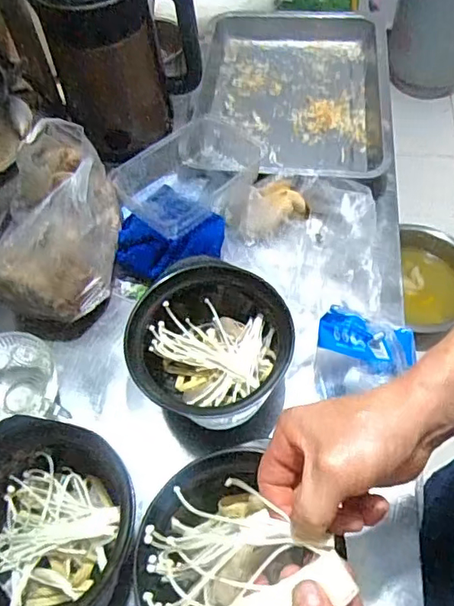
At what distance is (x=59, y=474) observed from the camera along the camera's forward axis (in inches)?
21.82

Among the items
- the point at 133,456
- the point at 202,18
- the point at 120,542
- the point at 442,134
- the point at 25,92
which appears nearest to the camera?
the point at 120,542

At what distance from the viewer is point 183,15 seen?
711mm

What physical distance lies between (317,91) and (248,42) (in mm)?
168

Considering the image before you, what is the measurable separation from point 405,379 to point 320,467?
9.0cm

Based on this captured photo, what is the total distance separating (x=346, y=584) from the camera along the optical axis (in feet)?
1.121

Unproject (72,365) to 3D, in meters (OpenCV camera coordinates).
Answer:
(-0.175, 0.071, 0.627)

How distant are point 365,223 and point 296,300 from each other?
0.122 meters

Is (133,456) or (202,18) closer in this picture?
(133,456)

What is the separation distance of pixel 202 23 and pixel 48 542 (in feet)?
2.653

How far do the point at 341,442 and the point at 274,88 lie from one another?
68.0 cm

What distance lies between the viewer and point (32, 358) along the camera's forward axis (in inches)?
24.18

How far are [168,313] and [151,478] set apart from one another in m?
0.187

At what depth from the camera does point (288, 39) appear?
0.912 metres

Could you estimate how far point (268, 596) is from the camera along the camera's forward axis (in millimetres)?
348

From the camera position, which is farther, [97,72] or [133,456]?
[97,72]

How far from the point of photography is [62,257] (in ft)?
1.943

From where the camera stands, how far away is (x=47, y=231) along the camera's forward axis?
0.585 m

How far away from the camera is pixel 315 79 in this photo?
0.873 metres

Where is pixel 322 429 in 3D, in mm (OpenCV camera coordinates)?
(62, 81, 349)

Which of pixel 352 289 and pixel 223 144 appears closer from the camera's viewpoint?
pixel 352 289

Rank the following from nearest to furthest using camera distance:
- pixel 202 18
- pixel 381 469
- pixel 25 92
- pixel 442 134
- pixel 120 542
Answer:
1. pixel 381 469
2. pixel 120 542
3. pixel 25 92
4. pixel 202 18
5. pixel 442 134

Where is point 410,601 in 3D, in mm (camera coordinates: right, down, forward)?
(167, 271, 494)
